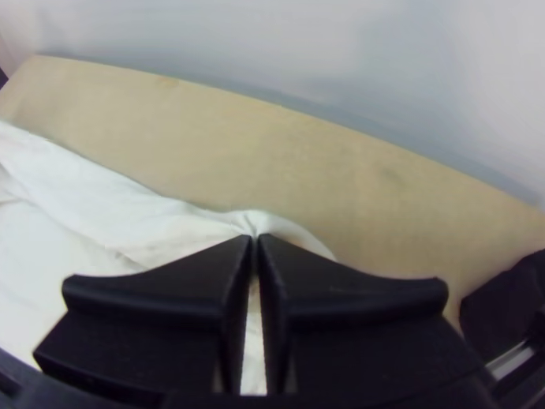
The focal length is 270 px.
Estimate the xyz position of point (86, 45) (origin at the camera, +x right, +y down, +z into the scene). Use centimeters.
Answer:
(-37.4, -30.7, 37.7)

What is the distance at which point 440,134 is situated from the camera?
29.3 cm

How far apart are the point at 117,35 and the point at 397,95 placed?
441 mm

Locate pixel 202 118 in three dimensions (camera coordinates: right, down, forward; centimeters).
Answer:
(-8.0, -9.7, 29.2)

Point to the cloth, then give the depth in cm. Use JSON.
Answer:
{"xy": [106, 202], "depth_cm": 23.4}

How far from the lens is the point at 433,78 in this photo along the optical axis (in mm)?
233

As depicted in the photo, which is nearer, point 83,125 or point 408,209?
point 408,209

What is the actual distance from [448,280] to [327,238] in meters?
0.127

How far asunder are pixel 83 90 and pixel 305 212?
39.6 centimetres

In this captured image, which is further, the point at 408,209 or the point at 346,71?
the point at 346,71

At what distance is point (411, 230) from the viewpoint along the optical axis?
0.758 ft

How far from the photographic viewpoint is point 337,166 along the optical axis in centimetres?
26.1

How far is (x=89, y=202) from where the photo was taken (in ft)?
0.767

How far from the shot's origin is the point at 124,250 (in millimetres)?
218

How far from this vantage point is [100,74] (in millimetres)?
347

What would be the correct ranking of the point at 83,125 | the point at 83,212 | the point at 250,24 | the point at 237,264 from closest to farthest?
the point at 237,264 < the point at 83,212 < the point at 250,24 < the point at 83,125

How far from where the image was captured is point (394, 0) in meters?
0.177

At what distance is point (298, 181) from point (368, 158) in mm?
79
